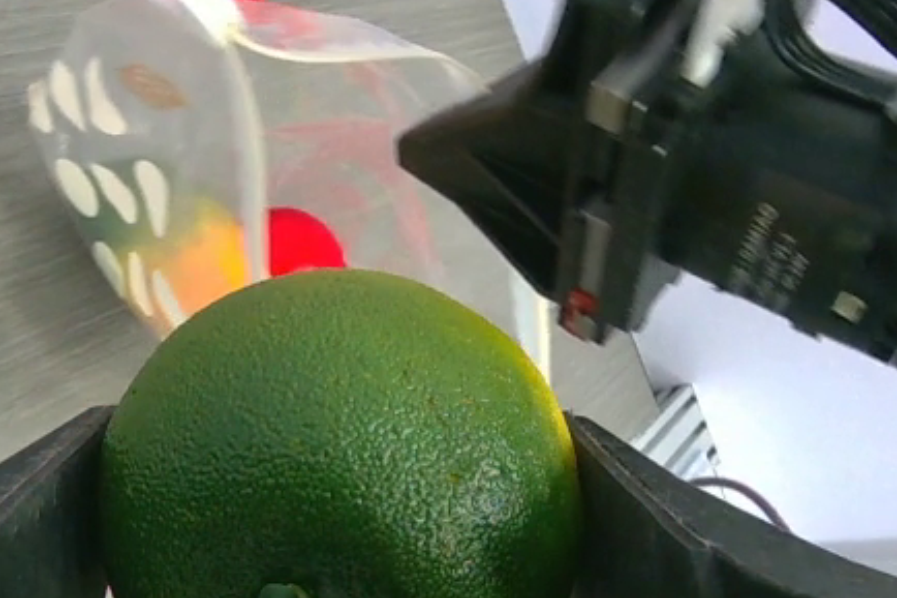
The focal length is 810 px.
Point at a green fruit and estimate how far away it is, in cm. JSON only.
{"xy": [339, 507], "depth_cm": 10.1}
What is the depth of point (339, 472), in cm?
10.2
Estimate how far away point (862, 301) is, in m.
0.17
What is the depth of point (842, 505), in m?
0.78
